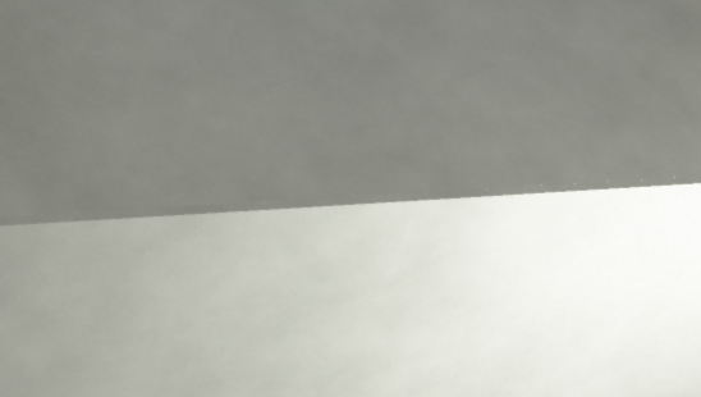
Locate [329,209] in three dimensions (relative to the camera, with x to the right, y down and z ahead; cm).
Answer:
(-0.7, 0.4, 53.0)

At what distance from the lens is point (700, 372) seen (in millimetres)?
729

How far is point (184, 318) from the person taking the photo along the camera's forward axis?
1.789 feet

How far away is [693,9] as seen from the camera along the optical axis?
703 mm

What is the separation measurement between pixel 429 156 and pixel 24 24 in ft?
0.509

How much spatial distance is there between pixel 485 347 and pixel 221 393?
0.386ft

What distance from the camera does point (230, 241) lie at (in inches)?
20.58

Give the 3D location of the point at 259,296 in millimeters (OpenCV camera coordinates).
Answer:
(-33, 36, 552)

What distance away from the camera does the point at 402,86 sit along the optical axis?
592 millimetres

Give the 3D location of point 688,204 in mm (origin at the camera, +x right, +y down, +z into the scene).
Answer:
(135, 2, 615)

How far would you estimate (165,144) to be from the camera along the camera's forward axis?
52.5 cm

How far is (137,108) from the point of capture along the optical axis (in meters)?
0.534

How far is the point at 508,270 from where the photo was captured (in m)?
0.602

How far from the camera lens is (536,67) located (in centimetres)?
63.0
